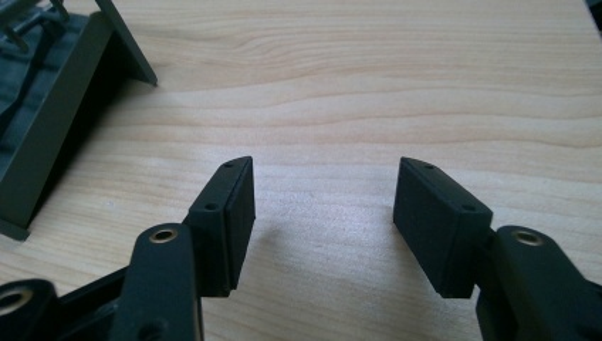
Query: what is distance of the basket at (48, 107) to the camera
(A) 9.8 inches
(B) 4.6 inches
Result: (B) 4.6 inches
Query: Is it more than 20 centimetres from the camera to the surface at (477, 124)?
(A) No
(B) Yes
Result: (A) No
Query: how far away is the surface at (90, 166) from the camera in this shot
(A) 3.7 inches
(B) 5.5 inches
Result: (B) 5.5 inches
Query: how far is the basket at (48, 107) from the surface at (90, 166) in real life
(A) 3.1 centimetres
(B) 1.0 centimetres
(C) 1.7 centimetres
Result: (A) 3.1 centimetres
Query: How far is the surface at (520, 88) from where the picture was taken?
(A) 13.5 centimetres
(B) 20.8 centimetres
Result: (A) 13.5 centimetres
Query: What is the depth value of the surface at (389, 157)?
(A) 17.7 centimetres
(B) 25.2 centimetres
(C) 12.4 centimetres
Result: (C) 12.4 centimetres
